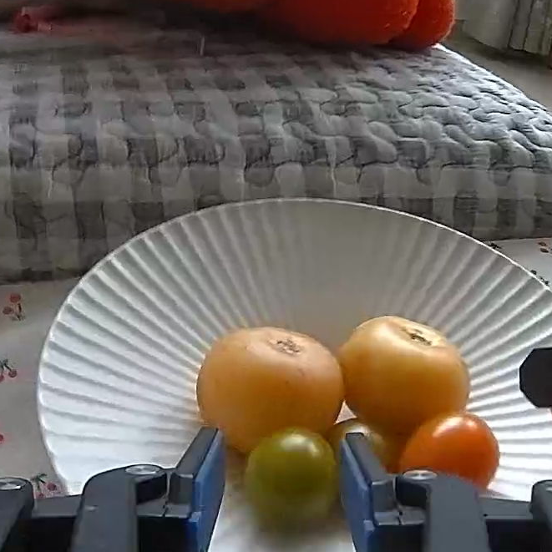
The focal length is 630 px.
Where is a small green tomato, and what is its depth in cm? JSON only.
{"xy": [291, 474], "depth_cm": 17.9}
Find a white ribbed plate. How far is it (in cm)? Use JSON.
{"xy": [300, 265], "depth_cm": 28.4}
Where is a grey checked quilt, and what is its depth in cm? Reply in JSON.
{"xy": [174, 149], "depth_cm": 31.2}
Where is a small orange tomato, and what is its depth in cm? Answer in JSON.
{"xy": [450, 449], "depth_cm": 18.7}
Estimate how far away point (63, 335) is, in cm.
21.7
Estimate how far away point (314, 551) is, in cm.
17.5
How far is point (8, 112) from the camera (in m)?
0.305
